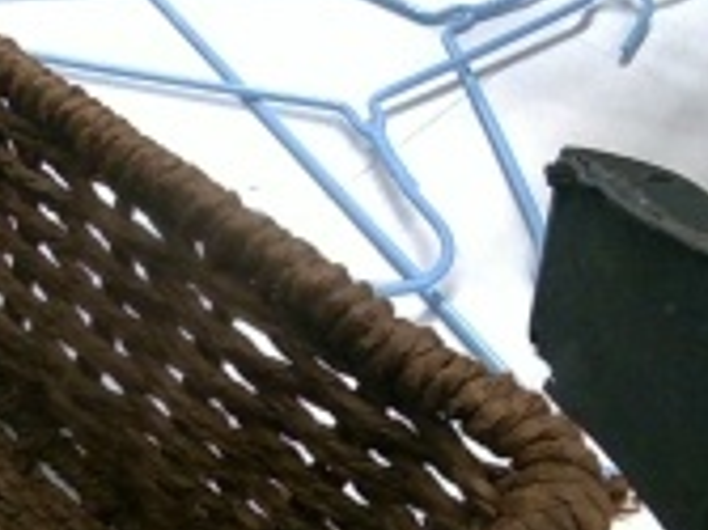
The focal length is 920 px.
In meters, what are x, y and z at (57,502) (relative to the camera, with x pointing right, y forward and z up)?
(-0.075, 0.223, -0.060)

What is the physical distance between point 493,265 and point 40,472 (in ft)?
0.531

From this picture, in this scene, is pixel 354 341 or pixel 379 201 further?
pixel 379 201

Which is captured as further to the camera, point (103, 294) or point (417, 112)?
point (417, 112)

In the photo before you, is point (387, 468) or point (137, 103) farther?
point (137, 103)

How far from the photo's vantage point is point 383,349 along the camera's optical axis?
131 millimetres

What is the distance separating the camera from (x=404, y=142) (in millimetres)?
352

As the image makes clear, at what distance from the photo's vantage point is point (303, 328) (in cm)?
14.0

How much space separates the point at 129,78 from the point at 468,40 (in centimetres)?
14.7

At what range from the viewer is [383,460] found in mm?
143

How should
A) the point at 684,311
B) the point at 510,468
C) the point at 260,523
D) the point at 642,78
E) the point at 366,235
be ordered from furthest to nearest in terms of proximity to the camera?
the point at 642,78, the point at 366,235, the point at 260,523, the point at 510,468, the point at 684,311

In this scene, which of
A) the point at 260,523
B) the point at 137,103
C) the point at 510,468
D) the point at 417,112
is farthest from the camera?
the point at 417,112

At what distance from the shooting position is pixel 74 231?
6.85 inches

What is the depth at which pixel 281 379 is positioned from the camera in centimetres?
14.9

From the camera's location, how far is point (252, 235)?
0.459 feet

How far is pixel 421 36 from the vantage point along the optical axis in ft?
1.321

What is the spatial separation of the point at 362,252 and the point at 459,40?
14.0 centimetres

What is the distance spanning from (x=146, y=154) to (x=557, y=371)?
74 millimetres

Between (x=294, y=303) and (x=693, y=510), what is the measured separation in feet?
0.209

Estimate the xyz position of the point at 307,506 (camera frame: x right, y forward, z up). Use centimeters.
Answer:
(-0.9, 15.9, -4.2)

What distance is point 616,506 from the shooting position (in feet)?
0.385

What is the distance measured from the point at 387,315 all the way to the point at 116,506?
122 millimetres

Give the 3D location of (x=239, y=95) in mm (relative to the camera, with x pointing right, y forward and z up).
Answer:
(-45, 353, 65)
